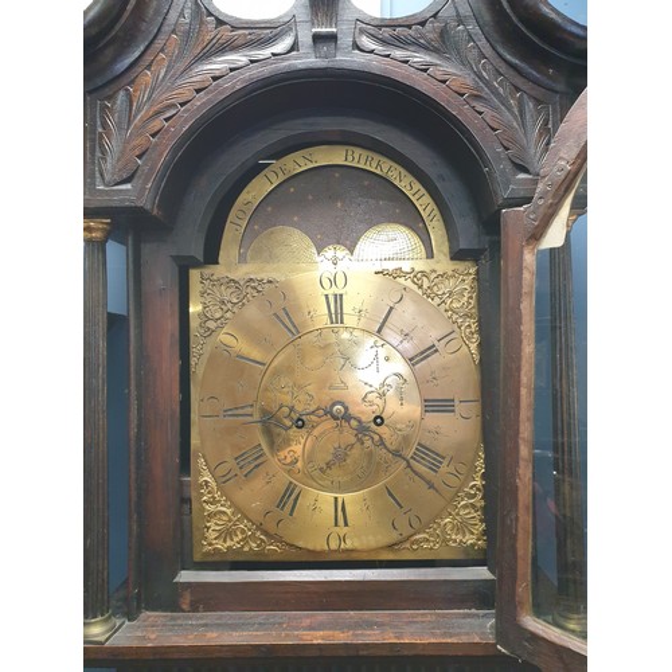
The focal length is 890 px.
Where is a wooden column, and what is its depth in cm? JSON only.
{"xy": [96, 441], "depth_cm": 95.0}
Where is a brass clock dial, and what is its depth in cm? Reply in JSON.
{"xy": [340, 411], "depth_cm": 102.6}
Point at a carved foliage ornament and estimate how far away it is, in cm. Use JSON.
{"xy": [468, 82], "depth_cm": 95.5}
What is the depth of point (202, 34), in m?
0.96
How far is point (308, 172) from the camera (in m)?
1.07
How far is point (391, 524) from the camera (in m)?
1.02
